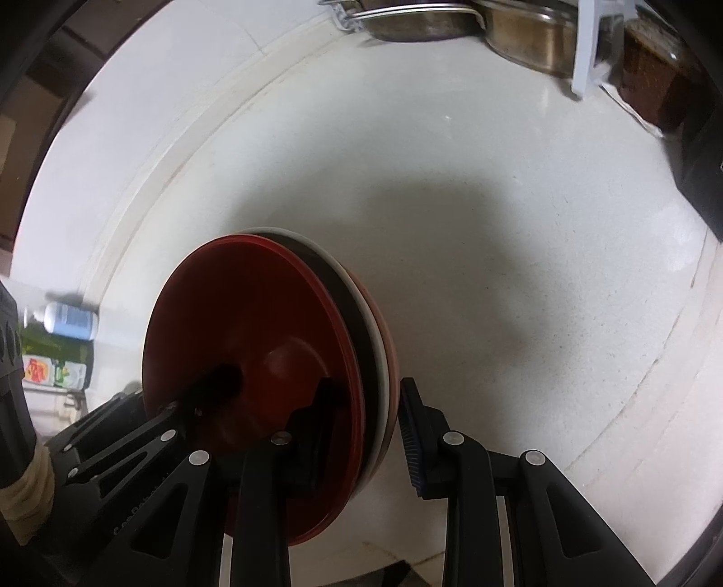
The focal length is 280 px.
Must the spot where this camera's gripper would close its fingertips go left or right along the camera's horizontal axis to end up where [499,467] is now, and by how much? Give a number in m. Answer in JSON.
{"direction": "right", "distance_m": 0.038}

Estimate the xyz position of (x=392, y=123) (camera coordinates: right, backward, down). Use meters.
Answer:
(0.024, -0.210, -0.171)

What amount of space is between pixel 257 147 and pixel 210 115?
0.165 m

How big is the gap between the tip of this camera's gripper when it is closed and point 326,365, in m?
0.023

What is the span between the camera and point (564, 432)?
0.405 feet

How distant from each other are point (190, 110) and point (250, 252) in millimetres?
404

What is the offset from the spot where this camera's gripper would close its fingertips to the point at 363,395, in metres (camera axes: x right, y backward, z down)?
(-0.002, 0.053, -0.013)

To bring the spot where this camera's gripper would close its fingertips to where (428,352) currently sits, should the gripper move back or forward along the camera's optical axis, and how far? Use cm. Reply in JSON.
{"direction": "forward", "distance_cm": 3.2}

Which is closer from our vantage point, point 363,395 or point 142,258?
point 363,395

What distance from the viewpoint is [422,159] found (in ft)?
0.627

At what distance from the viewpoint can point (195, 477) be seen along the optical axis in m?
0.054

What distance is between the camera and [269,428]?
14.1 centimetres

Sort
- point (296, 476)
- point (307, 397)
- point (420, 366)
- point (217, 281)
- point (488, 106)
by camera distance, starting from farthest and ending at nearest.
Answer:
1. point (488, 106)
2. point (420, 366)
3. point (307, 397)
4. point (217, 281)
5. point (296, 476)

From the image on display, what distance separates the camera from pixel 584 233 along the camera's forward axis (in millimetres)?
140

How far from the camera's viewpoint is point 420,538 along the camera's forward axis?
0.135m

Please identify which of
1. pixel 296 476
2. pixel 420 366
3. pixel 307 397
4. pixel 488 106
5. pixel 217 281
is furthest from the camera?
pixel 488 106

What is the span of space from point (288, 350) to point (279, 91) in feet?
1.252

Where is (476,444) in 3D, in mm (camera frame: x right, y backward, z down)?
(32, -70, 39)

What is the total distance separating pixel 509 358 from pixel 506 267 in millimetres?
56

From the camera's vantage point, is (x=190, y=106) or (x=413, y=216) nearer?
(x=413, y=216)

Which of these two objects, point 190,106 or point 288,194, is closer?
point 288,194

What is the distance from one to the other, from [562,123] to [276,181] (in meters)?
0.275

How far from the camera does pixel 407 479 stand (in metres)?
0.148

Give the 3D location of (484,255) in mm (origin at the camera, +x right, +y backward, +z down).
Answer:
(75, -161, -35)

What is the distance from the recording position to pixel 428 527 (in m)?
0.135

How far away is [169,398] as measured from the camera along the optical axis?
0.386 ft

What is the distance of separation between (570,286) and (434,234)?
97 mm
